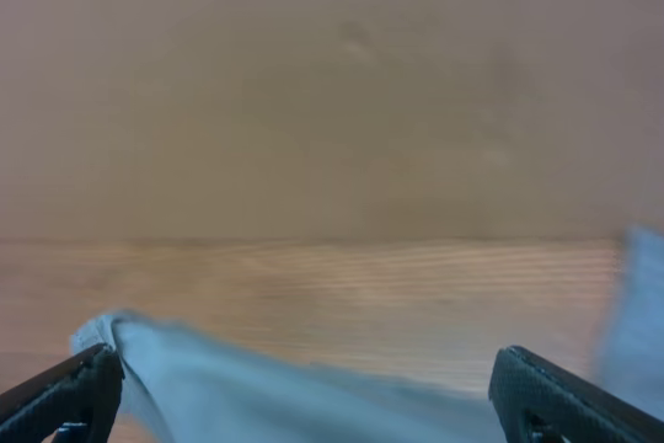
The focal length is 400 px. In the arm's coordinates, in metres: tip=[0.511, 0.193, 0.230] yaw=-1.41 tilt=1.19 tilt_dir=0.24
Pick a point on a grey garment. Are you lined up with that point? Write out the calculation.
Grey garment: at (209, 393)
Going straight down, the gripper lands: below the picture
Offset right in the picture: about -0.142 m
Offset up in the picture: about 0.092 m
Picture right, in the arm's axes = (cos(yaw), sin(yaw)) = (cos(-1.41), sin(-1.41)) = (0.160, -0.987)
Picture up, in the arm's axes = (-sin(yaw), cos(yaw)) = (0.987, 0.160)
Move = offset right * picture right + offset up * picture up = -0.142 * (0.160, -0.987) + 0.092 * (0.987, 0.160) = (0.068, 0.155) m
New position = tip + move = (0.511, 0.193) + (0.068, 0.155) = (0.579, 0.348) m
Distance to move = sqrt(0.068^2 + 0.155^2) = 0.169 m
Lined up (within 0.02 m)? 0.169 >= 0.02, so no
